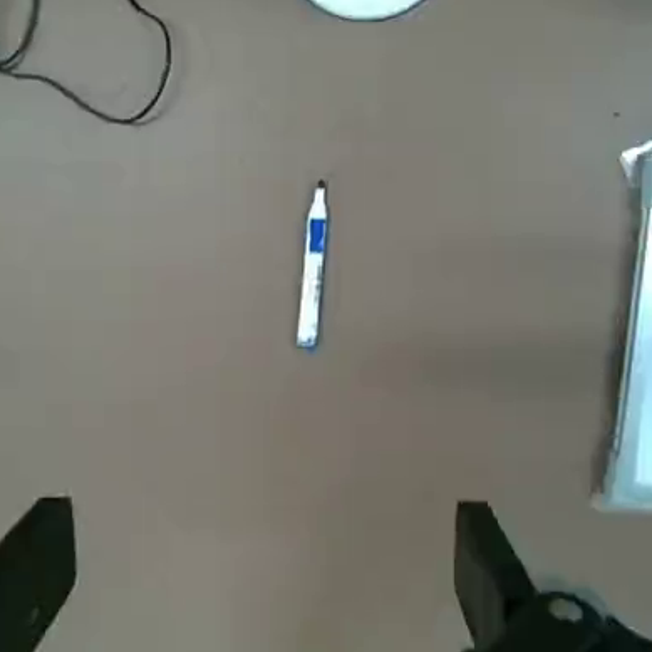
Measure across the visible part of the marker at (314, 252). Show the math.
Real span ~ 13.8 cm
Edge pixels: (307, 348), (320, 181)
Span in the image = sqrt((320 - 307)**2 + (348 - 181)**2) = 168 px
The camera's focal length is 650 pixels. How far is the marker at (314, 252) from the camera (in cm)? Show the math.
Distance = focal length * real span / span in the image = 650 * 13.8 / 168 = 53.4 cm
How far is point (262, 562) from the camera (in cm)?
58.1
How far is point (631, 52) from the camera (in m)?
0.50
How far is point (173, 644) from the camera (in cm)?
59.7
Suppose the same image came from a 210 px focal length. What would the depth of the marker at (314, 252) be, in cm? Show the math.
Distance = focal length * real span / span in the image = 210 * 13.8 / 168 = 17.2 cm
